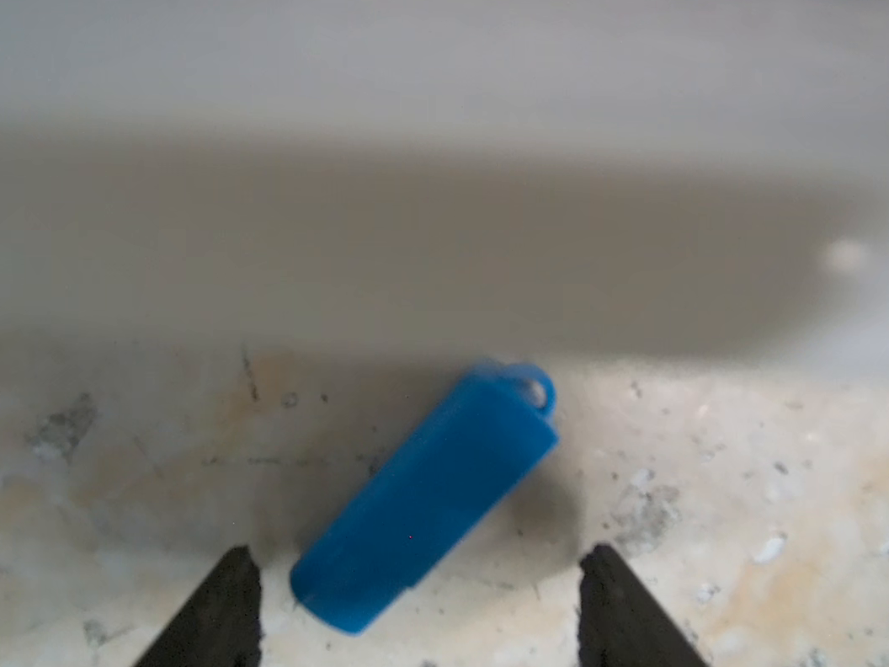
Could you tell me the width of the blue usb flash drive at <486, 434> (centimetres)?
1.7 centimeters
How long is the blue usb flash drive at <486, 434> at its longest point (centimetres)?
5.4 centimeters
